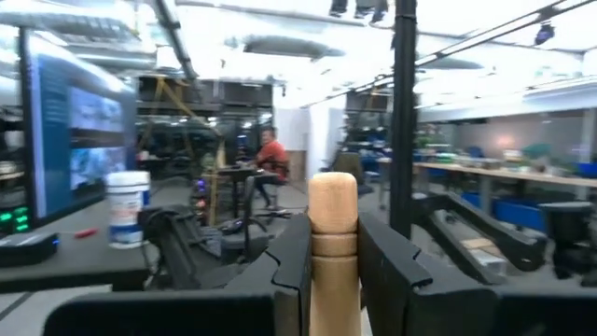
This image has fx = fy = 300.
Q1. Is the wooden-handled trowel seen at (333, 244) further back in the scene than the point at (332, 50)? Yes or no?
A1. No.

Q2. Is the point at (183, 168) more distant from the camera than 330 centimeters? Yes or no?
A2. Yes.

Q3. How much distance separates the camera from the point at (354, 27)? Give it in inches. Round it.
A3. Approx. 159 inches.

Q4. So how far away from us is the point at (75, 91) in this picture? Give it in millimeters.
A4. Approx. 794 millimeters.

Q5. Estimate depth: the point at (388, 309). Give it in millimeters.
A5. Approx. 69 millimeters.

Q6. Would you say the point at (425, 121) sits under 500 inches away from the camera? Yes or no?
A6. Yes.

